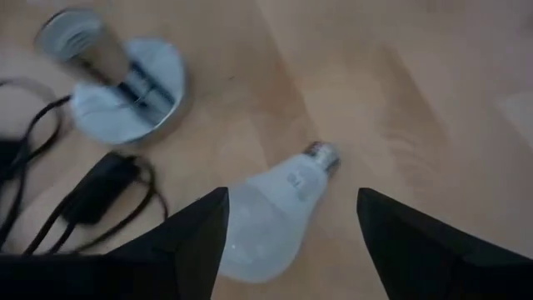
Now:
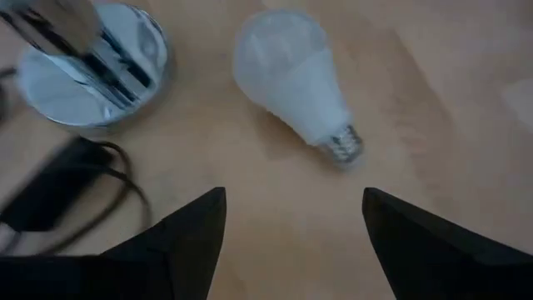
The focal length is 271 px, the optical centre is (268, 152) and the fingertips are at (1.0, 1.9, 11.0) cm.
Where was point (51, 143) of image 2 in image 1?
[96, 156]
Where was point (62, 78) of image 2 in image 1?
[104, 103]
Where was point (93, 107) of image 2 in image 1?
[129, 124]
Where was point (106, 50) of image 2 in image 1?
[137, 79]
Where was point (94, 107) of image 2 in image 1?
[130, 125]
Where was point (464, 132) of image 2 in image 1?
[455, 140]
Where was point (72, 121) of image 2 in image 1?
[113, 136]
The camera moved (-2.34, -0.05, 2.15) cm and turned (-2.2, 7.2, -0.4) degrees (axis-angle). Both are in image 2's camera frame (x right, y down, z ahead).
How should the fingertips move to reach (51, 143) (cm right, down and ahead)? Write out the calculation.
Match in image 1: (96, 156)
Lens distortion: small
Corrected for the turn = (96, 156) rotated by (2.2, -7.2, 0.4) degrees = (44, 144)
Parallax in x = 44 - 51 = -7 px, too small to triangulate
Estimated depth ~ 18.2 cm
Right of the camera ~ -14.8 cm
Down from the camera ~ -0.6 cm
From the fingertips = (right, down, depth) - fingertips = (-14.8, -0.6, 18.2) - (1.0, 1.9, 11.0) = (-15.8, -2.5, 7.2) cm
Between the fingers? no
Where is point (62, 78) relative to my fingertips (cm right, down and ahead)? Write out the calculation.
Match in image 1: (104, 103)
Lens distortion: small
Corrected for the turn = (104, 103) rotated by (2.2, -7.2, 0.4) degrees = (52, 86)
Parallax in x = 52 - 62 = -10 px
Pixels from centre = 52 - 268 = -216 px
Depth = (focal length * move right - pixels from centre * move ahead) / parallax = (271 * (-2.34) - (-216) * 2.15) / (-10) = (-634.14 - (-464.4)) / (-10) = -169.74 / (-10) = 17.0 cm
Right of the camera ~ -13.1 cm
Down from the camera ~ -4.7 cm
From the fingertips = (right, down, depth) - fingertips = (-13.1, -4.7, 17.0) - (1.0, 1.9, 11.0) = (-14.1, -6.6, 6.0) cm
Between the fingers? no
